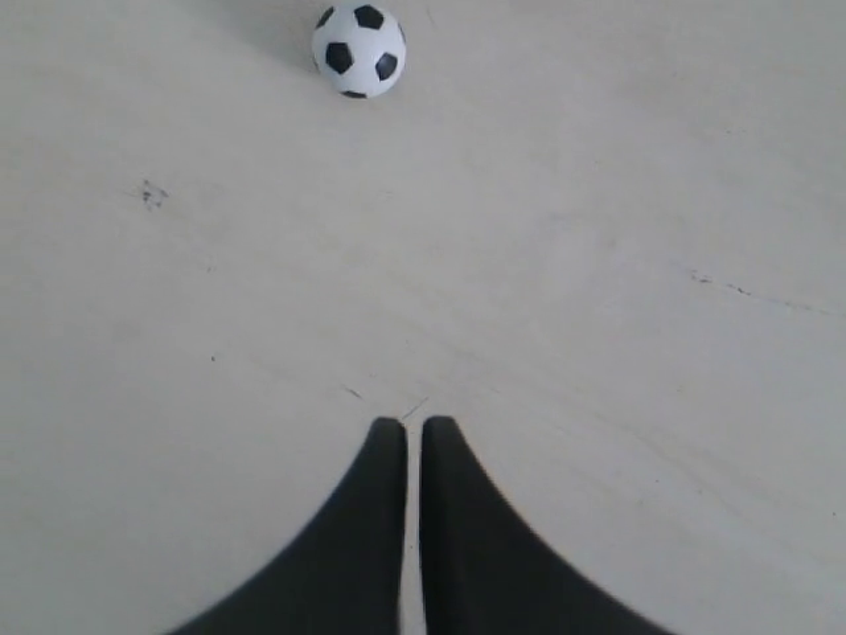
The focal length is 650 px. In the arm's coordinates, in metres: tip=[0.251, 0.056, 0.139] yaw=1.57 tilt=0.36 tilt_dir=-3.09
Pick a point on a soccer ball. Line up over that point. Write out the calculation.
Soccer ball: at (360, 49)
Spot straight below the gripper: (420, 366)
Gap right in the picture ≈ -0.024 m
Gap up in the picture ≈ 0.118 m
Picture right, in the arm's axes = (cos(yaw), sin(yaw)) = (cos(1.57), sin(1.57)) = (0.001, 1.000)
Picture up, in the arm's axes = (-sin(yaw), cos(yaw)) = (-1.000, 0.001)
Move = gap right × picture right + gap up × picture up = -0.024 × (0.001, 1.000) + 0.118 × (-1.000, 0.001) = (-0.118, -0.024) m
Target = tip + move = (0.251, 0.056) + (-0.118, -0.024) = (0.133, 0.032) m
Distance to move = √((-0.118)² + (-0.024)²) = 0.120 m
Lined up already (within 0.02 m)? 0.120 ≥ 0.02, so no
